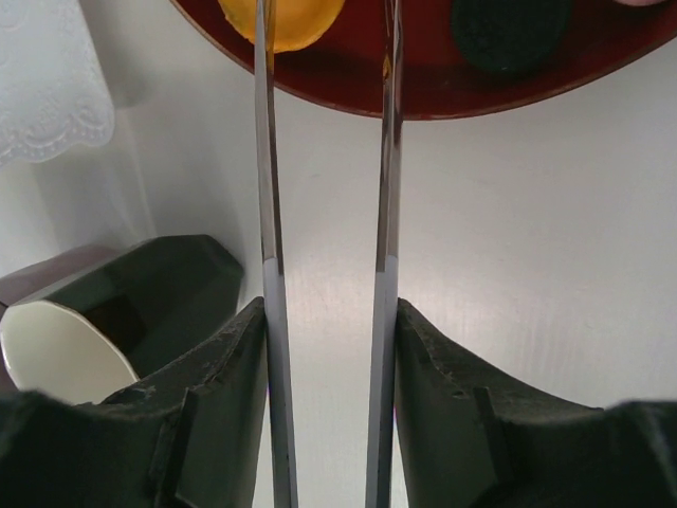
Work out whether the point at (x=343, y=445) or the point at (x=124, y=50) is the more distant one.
point at (x=343, y=445)
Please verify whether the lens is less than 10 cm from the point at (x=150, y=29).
no
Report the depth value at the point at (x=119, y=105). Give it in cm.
27.4
